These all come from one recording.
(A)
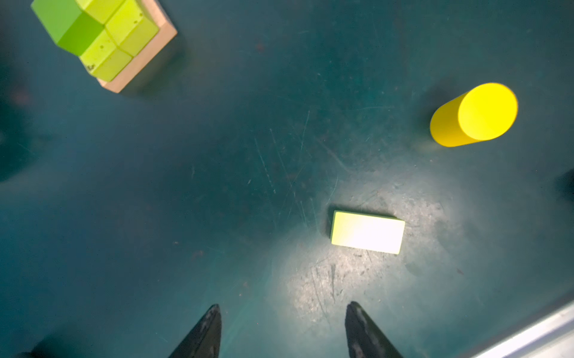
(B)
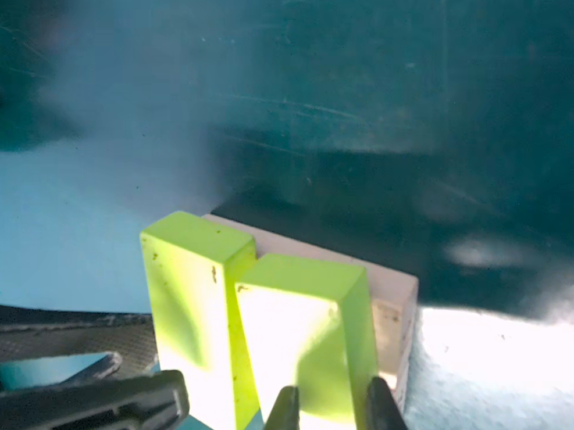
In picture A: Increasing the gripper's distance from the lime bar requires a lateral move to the left.
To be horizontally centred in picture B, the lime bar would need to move right.
